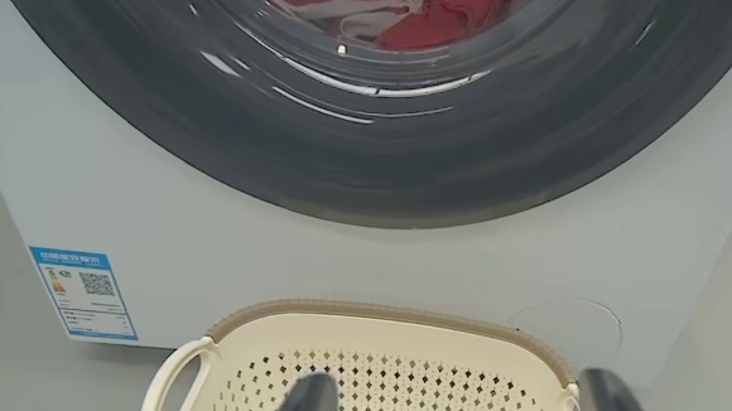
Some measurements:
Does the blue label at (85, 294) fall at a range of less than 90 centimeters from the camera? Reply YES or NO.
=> YES
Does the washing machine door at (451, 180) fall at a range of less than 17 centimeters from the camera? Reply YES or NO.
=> NO
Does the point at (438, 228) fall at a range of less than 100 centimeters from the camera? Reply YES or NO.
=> YES
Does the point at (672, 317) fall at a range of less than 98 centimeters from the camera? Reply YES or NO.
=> YES
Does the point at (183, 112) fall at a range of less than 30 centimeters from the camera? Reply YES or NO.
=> NO
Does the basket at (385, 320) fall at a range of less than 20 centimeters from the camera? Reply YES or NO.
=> NO
